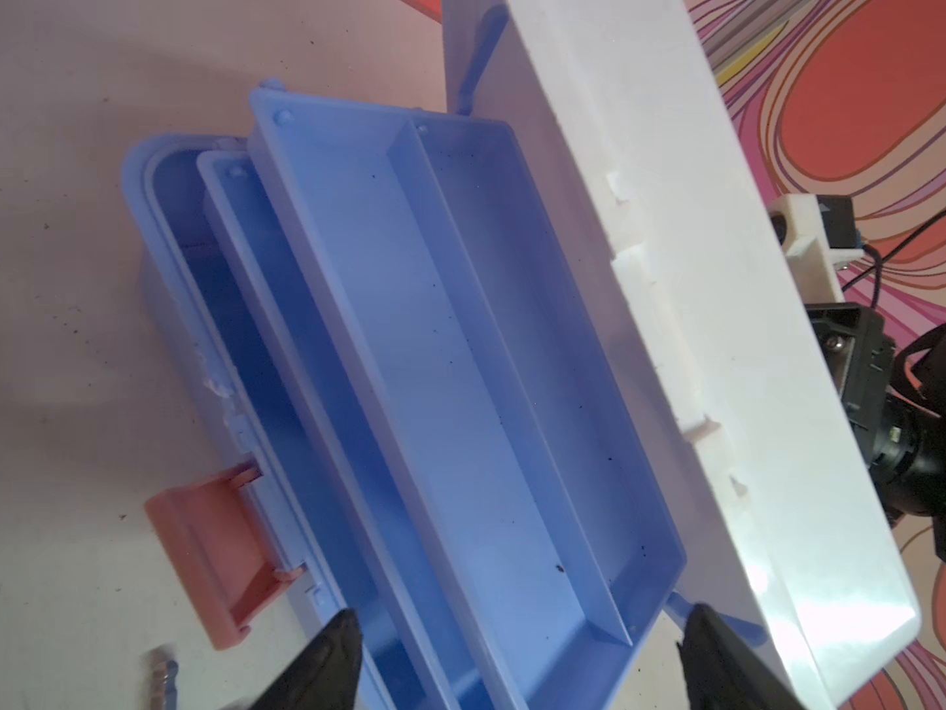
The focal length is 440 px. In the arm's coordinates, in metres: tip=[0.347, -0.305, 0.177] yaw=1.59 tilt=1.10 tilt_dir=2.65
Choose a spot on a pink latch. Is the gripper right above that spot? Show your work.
Pink latch: at (214, 558)
Where the gripper would land: (266, 620)
Offset right in the image ≈ -0.047 m
Offset up in the image ≈ 0.017 m
Image right, in the arm's axes = (cos(yaw), sin(yaw)) = (cos(1.59), sin(1.59)) = (-0.019, 1.000)
Image up, in the arm's axes = (-sin(yaw), cos(yaw)) = (-1.000, -0.019)
Move = offset right × image right + offset up × image up = -0.047 × (-0.019, 1.000) + 0.017 × (-1.000, -0.019) = (-0.016, -0.047) m
New position = tip + move = (0.347, -0.305) + (-0.016, -0.047) = (0.331, -0.352) m
Length of the move = √((-0.016)² + (-0.047)²) = 0.050 m
Lined up (within 0.02 m)? 0.050 ≥ 0.02, so no
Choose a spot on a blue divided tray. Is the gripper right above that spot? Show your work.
Blue divided tray: at (464, 379)
Where the gripper would land: (266, 620)
Offset right in the image ≈ 0.010 m
Offset up in the image ≈ 0.073 m
Image right, in the arm's axes = (cos(yaw), sin(yaw)) = (cos(1.59), sin(1.59)) = (-0.019, 1.000)
Image up, in the arm's axes = (-sin(yaw), cos(yaw)) = (-1.000, -0.019)
Move = offset right × image right + offset up × image up = 0.010 × (-0.019, 1.000) + 0.073 × (-1.000, -0.019) = (-0.073, 0.009) m
New position = tip + move = (0.347, -0.305) + (-0.073, 0.009) = (0.274, -0.296) m
Length of the move = √((-0.073)² + 0.009²) = 0.074 m
Lined up (within 0.02 m)? 0.074 ≥ 0.02, so no
